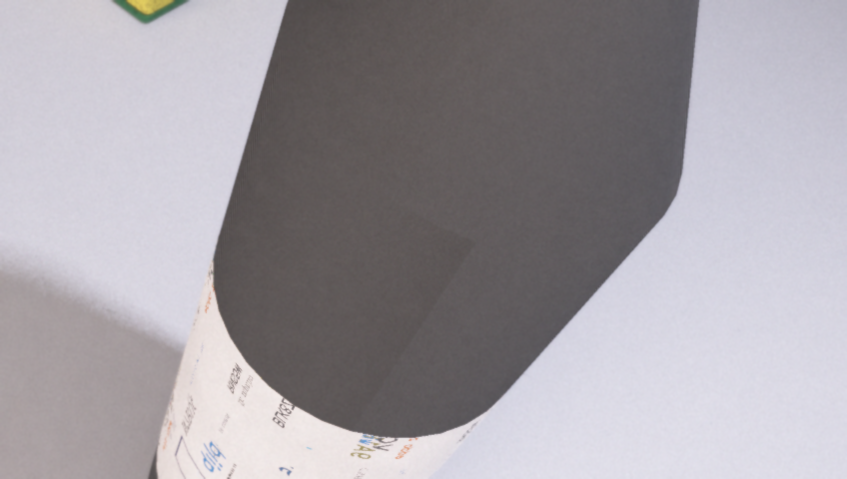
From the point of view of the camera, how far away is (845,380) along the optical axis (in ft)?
1.69

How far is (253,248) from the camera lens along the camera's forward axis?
0.19 m

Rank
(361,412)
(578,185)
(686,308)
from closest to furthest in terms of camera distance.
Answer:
1. (578,185)
2. (361,412)
3. (686,308)

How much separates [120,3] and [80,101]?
0.07 metres

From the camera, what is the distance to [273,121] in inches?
6.83

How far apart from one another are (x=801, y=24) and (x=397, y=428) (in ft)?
2.21

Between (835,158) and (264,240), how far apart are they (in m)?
0.57

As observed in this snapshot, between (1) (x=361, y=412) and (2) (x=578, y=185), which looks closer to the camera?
(2) (x=578, y=185)

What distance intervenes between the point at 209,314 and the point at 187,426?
51 mm

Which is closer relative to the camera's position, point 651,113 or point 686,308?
point 651,113

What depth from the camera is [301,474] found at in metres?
0.23

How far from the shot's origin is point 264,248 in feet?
0.62

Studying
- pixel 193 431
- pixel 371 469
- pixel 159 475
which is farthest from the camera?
pixel 159 475

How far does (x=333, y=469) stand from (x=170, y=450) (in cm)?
8.0

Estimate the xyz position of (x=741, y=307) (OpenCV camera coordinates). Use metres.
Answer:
(0.184, 0.040, 0.520)

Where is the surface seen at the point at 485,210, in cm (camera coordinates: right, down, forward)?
(1.1, -0.5, 15.3)

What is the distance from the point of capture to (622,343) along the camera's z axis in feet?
1.55

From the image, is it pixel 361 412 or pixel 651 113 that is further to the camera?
pixel 361 412

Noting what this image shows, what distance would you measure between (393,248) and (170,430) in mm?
153

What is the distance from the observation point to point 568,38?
5.61 inches

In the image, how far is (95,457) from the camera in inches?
13.50

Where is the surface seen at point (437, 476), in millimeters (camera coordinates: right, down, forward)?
(6, 103, 388)

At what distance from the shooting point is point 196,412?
25.1cm
